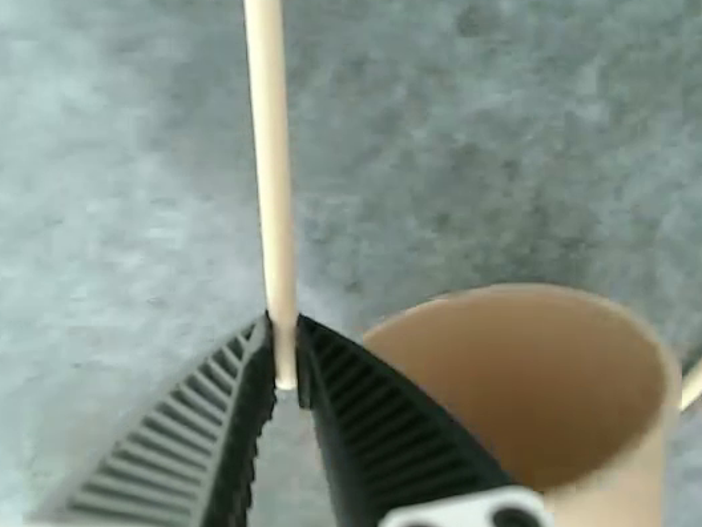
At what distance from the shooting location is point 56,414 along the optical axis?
0.686ft

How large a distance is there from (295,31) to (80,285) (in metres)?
0.104

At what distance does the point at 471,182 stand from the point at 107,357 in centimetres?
12.9

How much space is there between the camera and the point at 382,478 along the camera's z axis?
8.5 cm

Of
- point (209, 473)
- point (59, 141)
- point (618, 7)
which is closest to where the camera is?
point (209, 473)

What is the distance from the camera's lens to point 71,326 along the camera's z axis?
0.194m

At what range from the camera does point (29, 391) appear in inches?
8.18

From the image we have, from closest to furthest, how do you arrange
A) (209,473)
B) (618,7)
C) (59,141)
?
(209,473)
(618,7)
(59,141)

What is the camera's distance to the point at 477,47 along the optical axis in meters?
0.141

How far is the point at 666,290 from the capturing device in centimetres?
15.2

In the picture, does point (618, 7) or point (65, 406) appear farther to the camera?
point (65, 406)

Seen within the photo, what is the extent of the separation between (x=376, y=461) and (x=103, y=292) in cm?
13.0

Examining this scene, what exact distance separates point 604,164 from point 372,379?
0.270 ft

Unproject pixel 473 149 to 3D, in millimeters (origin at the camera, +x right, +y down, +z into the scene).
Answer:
(31, -28, 149)

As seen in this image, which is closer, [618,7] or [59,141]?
[618,7]

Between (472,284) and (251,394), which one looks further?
(472,284)

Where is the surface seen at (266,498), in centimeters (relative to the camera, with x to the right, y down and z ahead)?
(-2.8, 7.9, 20.2)

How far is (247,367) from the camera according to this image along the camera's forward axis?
0.107m

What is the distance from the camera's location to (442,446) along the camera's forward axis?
89 millimetres

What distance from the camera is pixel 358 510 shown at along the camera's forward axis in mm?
81

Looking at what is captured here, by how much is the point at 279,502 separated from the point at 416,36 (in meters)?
0.152

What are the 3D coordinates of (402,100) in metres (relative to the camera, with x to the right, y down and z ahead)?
(0.013, -0.040, 0.149)

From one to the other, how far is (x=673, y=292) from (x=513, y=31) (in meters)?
0.075
